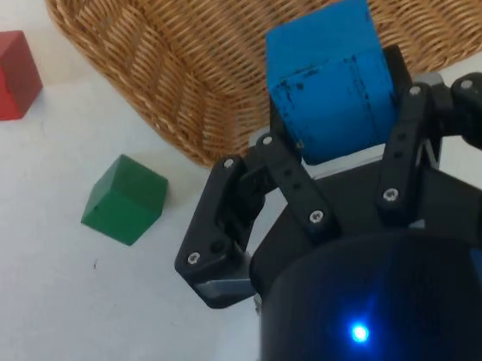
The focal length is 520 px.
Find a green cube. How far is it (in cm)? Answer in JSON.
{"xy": [126, 200], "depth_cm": 43.9}
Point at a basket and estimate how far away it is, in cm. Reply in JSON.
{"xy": [208, 33], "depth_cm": 38.7}
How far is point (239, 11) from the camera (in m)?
0.378
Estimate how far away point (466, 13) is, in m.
0.364
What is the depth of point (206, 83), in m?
0.413
